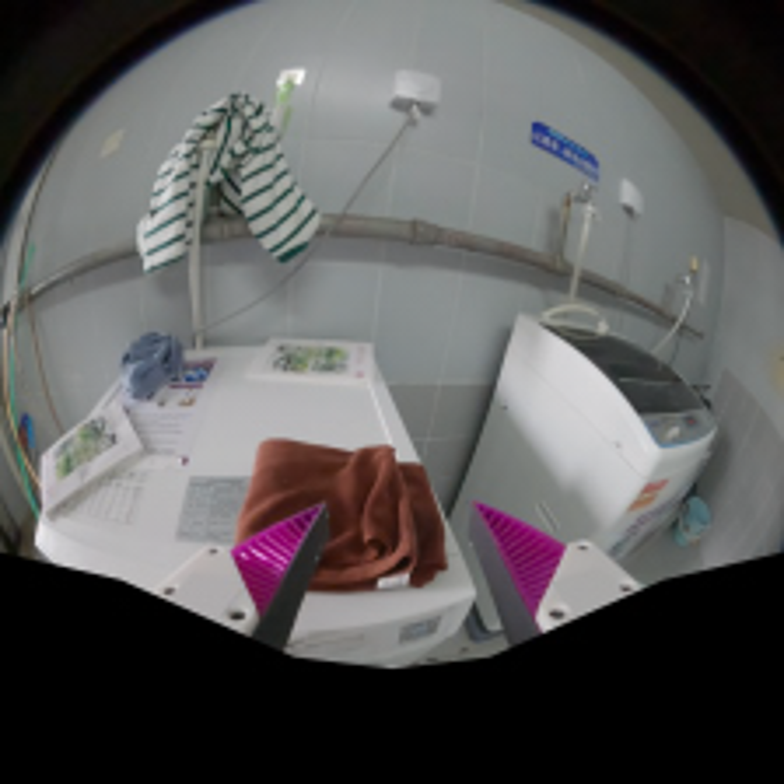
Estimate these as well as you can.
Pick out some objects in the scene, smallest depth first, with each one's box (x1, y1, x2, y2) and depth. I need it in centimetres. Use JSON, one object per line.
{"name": "white washing machine", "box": [35, 346, 476, 668], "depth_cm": 22.3}
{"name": "brown folded cloth", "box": [234, 438, 448, 592], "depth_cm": 24.6}
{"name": "gray pipe", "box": [28, 214, 704, 340], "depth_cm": 44.3}
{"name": "blue-gray crumpled cloth", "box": [122, 332, 182, 399], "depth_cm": 44.8}
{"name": "white washing machine", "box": [452, 315, 718, 630], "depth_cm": 45.6}
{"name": "white hose", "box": [539, 304, 609, 336], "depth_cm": 70.3}

